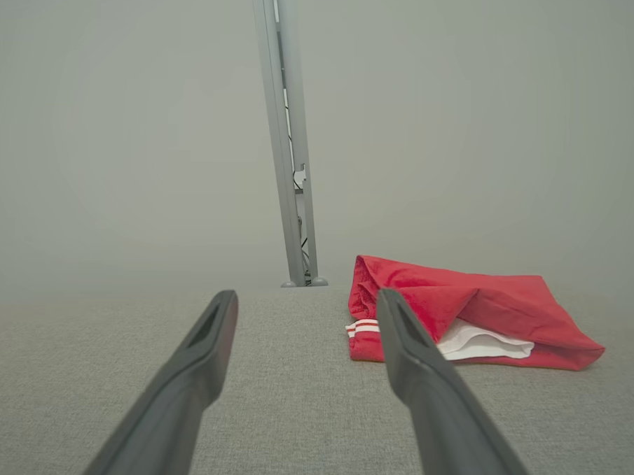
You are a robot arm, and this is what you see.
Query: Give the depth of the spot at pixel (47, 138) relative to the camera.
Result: roughly 28.0 inches
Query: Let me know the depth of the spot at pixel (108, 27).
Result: roughly 25.5 inches
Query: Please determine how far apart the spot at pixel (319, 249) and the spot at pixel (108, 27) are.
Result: roughly 23.3 inches
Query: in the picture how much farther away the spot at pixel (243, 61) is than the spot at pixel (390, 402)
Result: roughly 16.0 inches
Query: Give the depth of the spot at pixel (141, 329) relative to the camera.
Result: roughly 15.4 inches
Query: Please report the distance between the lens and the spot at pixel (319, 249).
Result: roughly 31.2 inches
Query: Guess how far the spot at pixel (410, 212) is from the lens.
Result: roughly 29.6 inches
